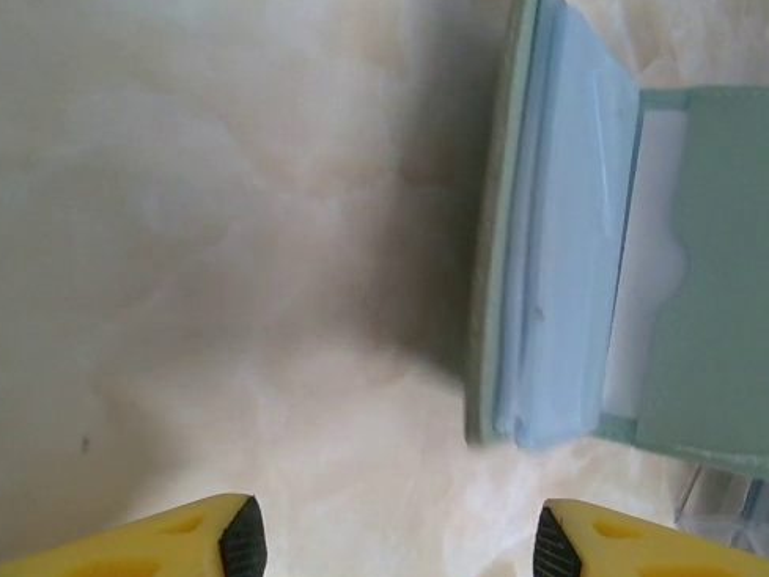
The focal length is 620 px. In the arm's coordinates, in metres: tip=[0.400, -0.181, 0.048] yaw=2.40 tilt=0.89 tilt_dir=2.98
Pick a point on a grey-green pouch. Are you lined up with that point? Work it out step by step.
Grey-green pouch: pixel (747, 356)
Spot straight below the gripper: (275, 481)
Gap right in the image ≈ 0.093 m
Gap up in the image ≈ 0.021 m
Image right, in the arm's axes = (cos(yaw), sin(yaw)) = (cos(2.40), sin(2.40)) = (-0.737, 0.675)
Image up, in the arm's axes = (-sin(yaw), cos(yaw)) = (-0.675, -0.737)
Move = gap right * image right + gap up * image up = 0.093 * (-0.737, 0.675) + 0.021 * (-0.675, -0.737) = (-0.083, 0.047) m
Target = tip + move = (0.400, -0.181) + (-0.083, 0.047) = (0.317, -0.134) m
Distance to move = sqrt((-0.083)^2 + 0.047^2) = 0.095 m
Lined up (within 0.02 m)? 0.095 >= 0.02, so no
